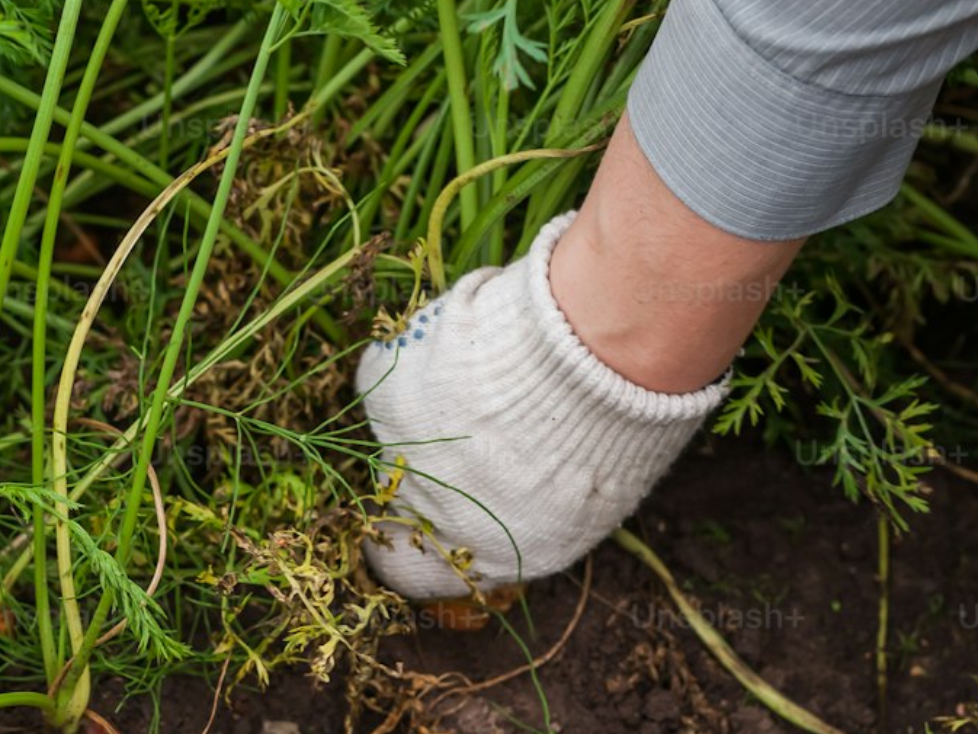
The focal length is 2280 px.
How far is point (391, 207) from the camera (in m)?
0.728
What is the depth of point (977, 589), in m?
0.757
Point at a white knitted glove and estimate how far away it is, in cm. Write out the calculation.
Location: (509, 433)
Endpoints: (413, 595), (570, 211)
Size in the image = √((570 - 413)² + (595 - 211)²) = 415 px
Real size ≈ 12.5 cm
Distance from the camera = focal length · real size / size in the image = 2280 · 12.5 / 415 = 68.7 cm
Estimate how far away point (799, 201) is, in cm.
61.1
